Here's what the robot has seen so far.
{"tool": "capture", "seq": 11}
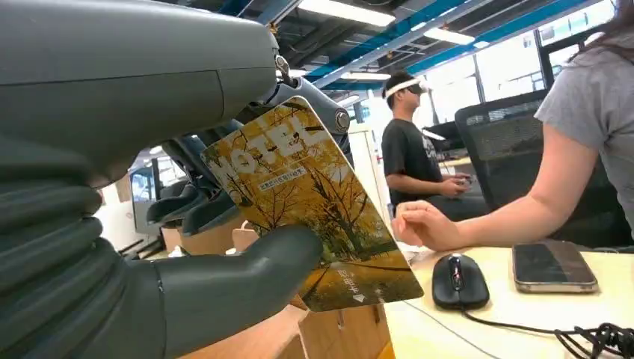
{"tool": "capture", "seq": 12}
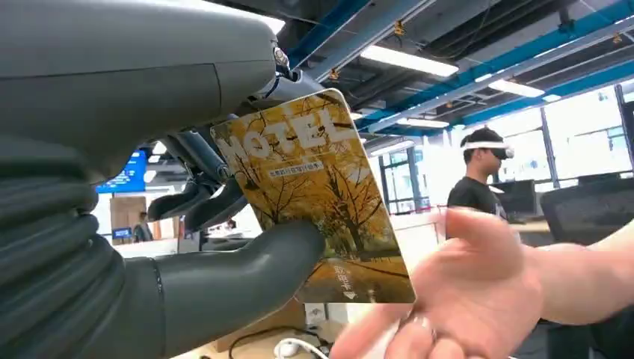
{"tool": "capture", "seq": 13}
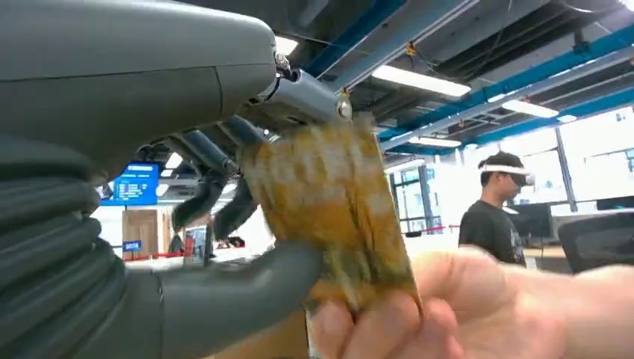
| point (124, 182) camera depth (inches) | 193.9 |
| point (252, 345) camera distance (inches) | 27.8 |
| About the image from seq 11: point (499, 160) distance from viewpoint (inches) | 32.0 |
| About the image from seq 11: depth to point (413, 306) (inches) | 14.2 |
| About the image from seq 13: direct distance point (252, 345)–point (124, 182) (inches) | 201.8 |
